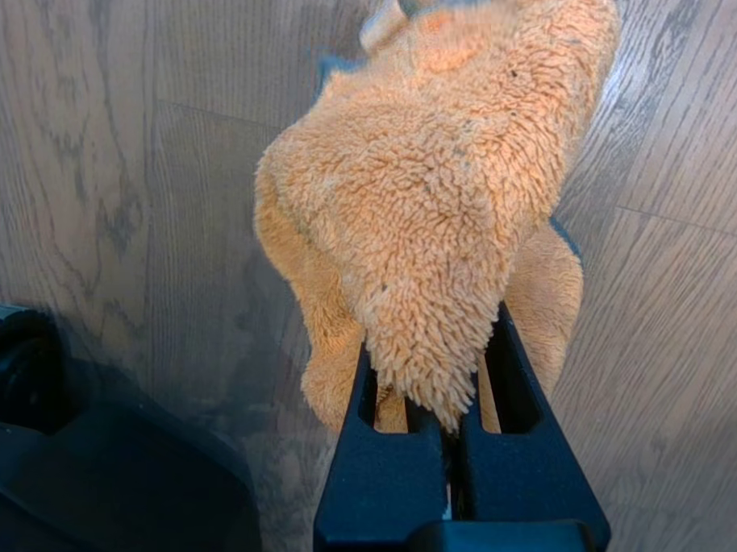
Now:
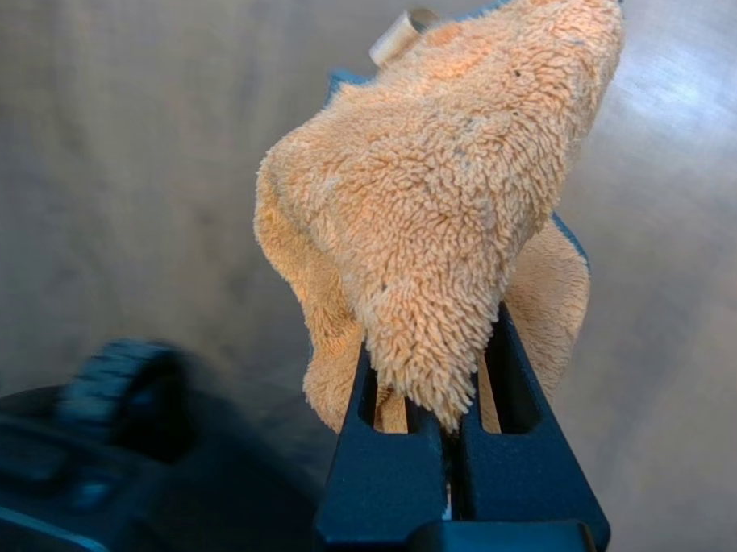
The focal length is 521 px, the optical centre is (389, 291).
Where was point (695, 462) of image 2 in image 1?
[610, 371]
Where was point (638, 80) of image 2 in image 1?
out of view
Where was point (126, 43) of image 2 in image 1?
out of view
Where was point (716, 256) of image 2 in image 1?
[622, 152]
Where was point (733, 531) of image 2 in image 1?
[645, 435]
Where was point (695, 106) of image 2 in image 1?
out of view
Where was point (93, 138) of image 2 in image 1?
out of view
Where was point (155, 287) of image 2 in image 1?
[8, 235]
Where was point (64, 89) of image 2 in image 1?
out of view
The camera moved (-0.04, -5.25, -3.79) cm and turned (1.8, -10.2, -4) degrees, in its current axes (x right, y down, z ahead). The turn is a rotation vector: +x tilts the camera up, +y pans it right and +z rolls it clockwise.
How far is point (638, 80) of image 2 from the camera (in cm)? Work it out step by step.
Same point in image 1: out of view, so can't triangulate
Depth by eye ≈ 35.9 cm
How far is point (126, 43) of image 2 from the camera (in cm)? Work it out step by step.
Same point in image 1: out of view, so can't triangulate
Depth by eye ≈ 45.1 cm
